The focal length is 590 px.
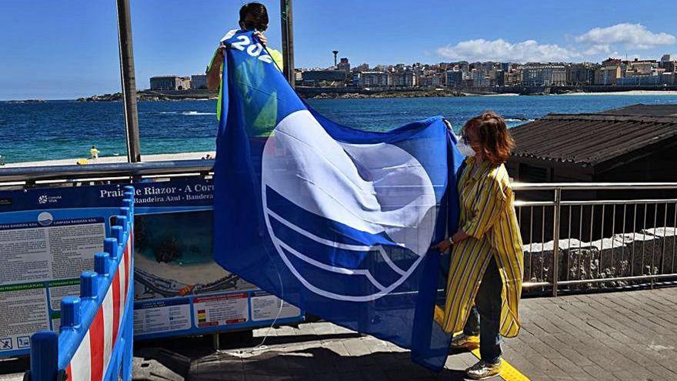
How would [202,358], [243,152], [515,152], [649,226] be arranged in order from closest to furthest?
[243,152] < [202,358] < [649,226] < [515,152]

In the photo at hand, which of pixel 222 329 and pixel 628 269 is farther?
pixel 628 269

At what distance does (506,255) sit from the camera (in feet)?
13.7

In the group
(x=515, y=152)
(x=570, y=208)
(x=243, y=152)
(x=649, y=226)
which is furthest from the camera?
(x=515, y=152)

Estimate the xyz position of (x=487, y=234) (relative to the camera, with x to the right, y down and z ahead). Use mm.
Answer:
(1048, 309, 4160)

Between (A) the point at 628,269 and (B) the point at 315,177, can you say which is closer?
(B) the point at 315,177

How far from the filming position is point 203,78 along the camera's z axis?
4.71 meters

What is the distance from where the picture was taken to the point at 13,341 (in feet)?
14.1

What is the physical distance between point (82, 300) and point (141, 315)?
2618mm

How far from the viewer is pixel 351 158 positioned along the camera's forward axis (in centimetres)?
421

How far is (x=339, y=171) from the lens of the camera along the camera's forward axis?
4113 millimetres

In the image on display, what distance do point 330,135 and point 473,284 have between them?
1.46 m

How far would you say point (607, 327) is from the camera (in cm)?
547

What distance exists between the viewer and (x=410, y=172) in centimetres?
427

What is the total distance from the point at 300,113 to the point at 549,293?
12.4 ft

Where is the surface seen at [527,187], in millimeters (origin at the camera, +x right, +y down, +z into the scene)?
(1812, -30, 5672)

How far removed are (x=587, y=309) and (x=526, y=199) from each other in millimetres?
6076

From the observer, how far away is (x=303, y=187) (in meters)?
4.01

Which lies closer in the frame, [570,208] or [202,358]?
[202,358]

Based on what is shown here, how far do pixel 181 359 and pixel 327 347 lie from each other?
1175 millimetres

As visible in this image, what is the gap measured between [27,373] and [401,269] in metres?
2.81

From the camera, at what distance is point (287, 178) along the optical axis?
157 inches

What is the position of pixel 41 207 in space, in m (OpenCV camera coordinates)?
(-2.10, 0.12, 4.18)
